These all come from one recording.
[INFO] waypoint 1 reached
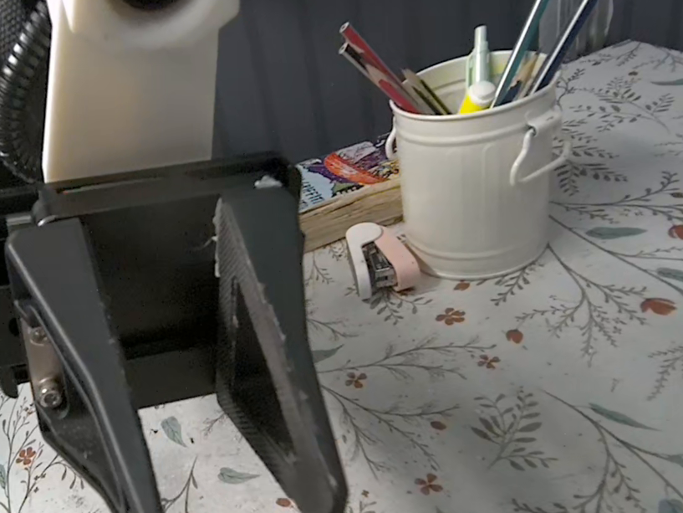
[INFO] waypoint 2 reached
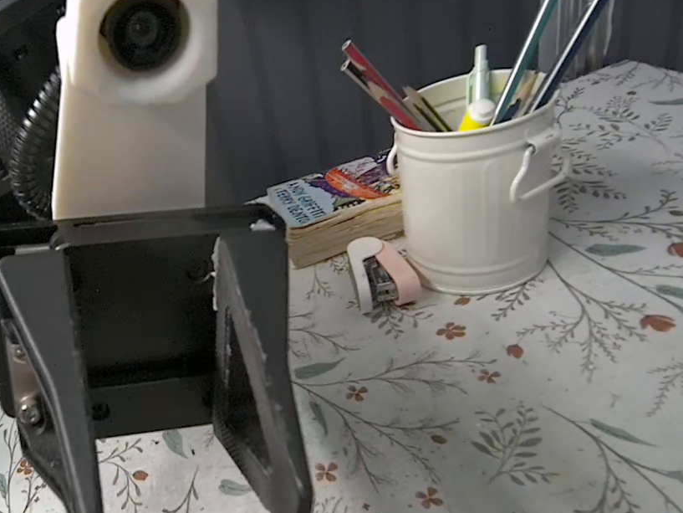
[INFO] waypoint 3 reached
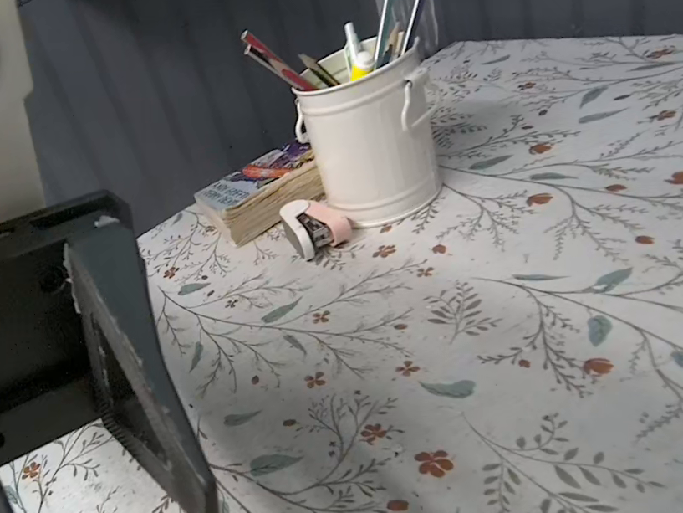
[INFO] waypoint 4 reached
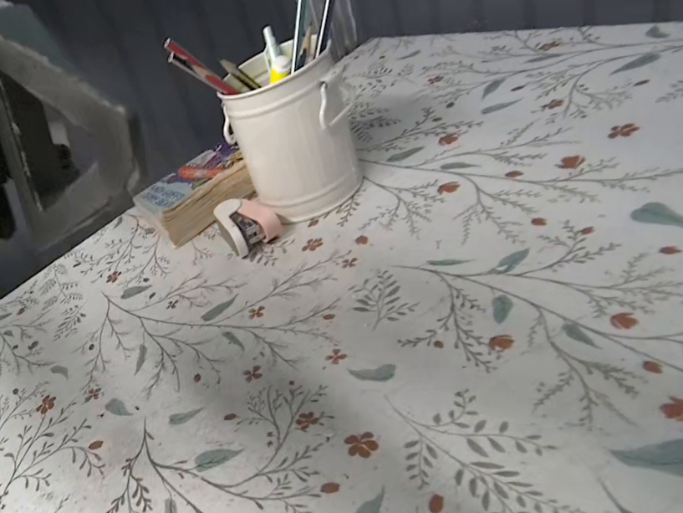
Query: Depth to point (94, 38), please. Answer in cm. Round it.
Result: 65 centimetres
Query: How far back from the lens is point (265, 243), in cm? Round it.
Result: 50 centimetres
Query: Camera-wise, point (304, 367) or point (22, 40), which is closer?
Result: Point (22, 40)
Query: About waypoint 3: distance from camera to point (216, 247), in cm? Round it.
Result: 57 centimetres
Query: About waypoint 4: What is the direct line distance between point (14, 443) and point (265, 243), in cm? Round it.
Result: 26 centimetres
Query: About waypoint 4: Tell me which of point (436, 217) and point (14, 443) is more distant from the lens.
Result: Point (436, 217)
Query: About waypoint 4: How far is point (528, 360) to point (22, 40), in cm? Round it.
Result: 29 centimetres
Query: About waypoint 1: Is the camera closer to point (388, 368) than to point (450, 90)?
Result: Yes
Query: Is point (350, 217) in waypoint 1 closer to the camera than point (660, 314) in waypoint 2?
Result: No
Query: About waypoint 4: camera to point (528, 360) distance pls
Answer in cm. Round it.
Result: 34 centimetres
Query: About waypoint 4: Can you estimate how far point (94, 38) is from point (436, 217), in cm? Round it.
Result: 46 centimetres
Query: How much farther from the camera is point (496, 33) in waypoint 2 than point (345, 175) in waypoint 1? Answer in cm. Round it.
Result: 21 centimetres
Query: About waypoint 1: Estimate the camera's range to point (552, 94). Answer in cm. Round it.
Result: 41 centimetres
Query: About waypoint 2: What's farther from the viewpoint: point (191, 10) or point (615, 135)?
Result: Point (615, 135)
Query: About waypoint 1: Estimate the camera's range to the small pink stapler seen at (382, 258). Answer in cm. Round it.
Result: 46 centimetres
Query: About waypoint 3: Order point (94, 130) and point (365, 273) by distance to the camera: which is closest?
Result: Point (365, 273)
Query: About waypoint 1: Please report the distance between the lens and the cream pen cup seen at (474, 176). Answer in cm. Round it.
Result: 41 centimetres
